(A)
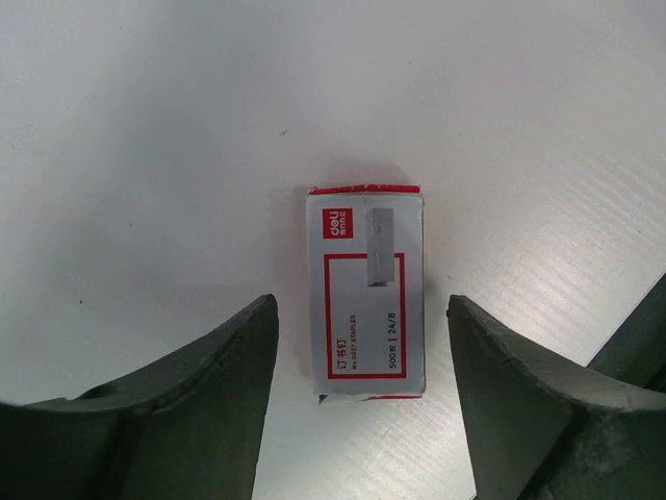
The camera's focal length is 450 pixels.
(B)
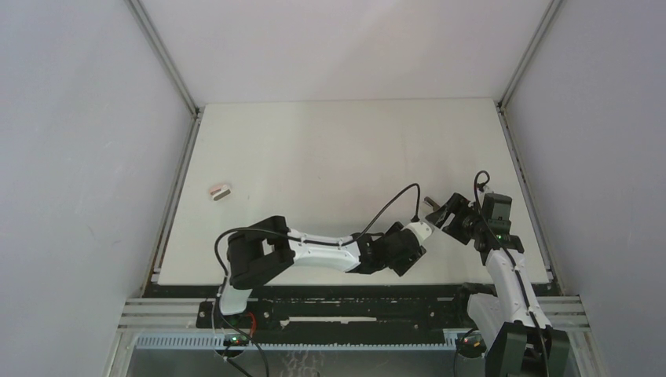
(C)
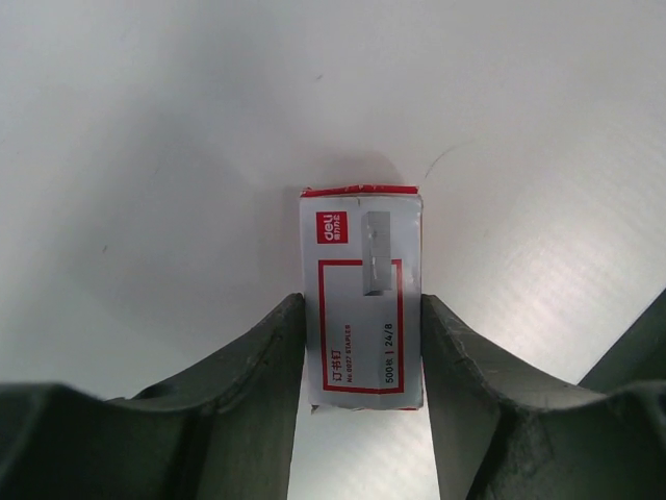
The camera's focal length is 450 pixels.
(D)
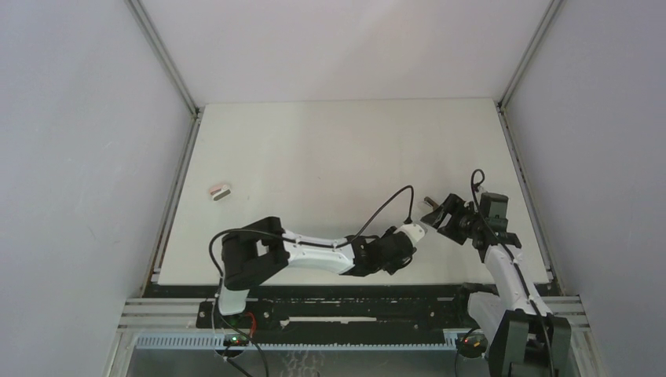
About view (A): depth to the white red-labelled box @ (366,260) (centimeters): 14.9
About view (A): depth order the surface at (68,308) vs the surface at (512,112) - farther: surface at (68,308)
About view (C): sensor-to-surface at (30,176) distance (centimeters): 17.0
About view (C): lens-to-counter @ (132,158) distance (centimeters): 16.5
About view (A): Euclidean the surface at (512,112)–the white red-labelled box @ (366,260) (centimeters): 7.3
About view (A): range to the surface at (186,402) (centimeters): 7.4
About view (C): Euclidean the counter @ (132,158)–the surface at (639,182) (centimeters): 17.6
